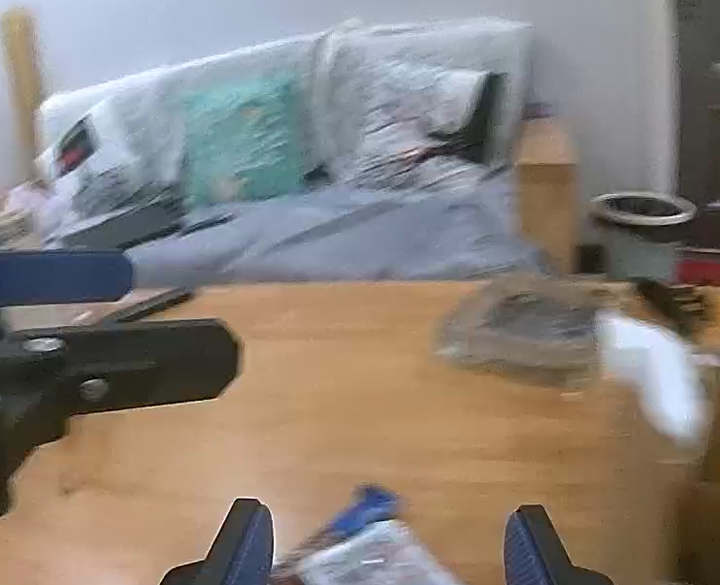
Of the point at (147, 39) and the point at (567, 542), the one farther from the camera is the point at (147, 39).
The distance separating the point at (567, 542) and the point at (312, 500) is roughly 7 in.
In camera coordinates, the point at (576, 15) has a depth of 61 in.
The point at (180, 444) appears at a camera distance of 19 in.
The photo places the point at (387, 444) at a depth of 18 in.
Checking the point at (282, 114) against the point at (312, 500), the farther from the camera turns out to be the point at (282, 114).
